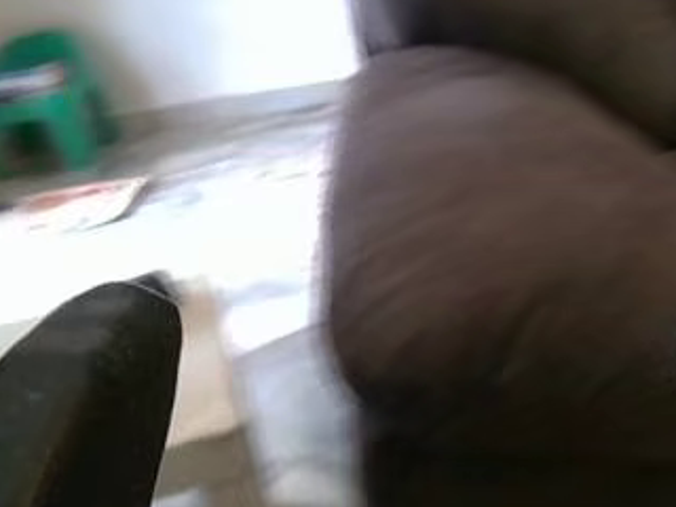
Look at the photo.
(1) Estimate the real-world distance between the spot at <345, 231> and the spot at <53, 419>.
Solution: ~41.4 centimeters
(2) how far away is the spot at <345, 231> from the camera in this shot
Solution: 48.0 centimeters, roughly.
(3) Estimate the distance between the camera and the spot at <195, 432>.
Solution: 71.3 centimeters from the camera.
